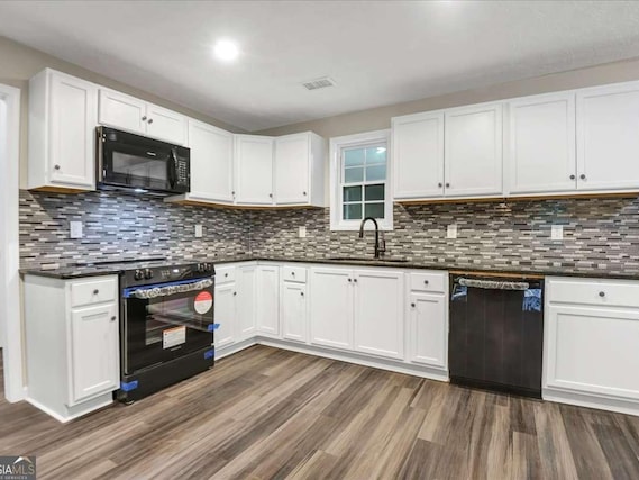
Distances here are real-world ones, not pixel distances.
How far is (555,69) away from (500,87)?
0.40 meters

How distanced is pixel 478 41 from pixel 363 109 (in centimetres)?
141

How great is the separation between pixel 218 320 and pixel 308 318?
82 centimetres

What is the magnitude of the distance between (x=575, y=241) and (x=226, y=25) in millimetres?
2965

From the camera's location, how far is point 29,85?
2.36 m

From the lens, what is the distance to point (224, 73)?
9.13 ft

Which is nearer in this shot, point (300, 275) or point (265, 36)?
point (265, 36)

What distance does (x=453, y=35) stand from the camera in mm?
2208

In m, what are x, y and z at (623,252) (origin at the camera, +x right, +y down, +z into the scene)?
(2.29, 0.09, 2.54)

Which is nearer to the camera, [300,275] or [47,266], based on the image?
[47,266]

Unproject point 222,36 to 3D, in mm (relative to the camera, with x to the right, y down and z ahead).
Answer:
(-633, -1336, 2256)

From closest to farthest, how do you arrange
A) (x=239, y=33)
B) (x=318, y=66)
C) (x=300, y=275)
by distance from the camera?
(x=239, y=33) < (x=318, y=66) < (x=300, y=275)

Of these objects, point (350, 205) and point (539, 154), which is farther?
point (350, 205)

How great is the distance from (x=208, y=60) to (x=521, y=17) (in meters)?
2.10

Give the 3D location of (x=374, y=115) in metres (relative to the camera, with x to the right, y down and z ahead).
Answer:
(0.57, -1.28, 3.51)

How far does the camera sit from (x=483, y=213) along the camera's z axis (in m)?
2.99

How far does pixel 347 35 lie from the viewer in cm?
223

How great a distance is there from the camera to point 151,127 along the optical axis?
2.81 m

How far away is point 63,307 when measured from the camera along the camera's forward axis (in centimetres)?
208

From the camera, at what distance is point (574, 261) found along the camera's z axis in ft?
8.74

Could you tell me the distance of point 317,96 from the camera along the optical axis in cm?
322

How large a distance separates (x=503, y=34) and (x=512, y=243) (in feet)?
5.17

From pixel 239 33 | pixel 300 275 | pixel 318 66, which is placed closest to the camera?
pixel 239 33
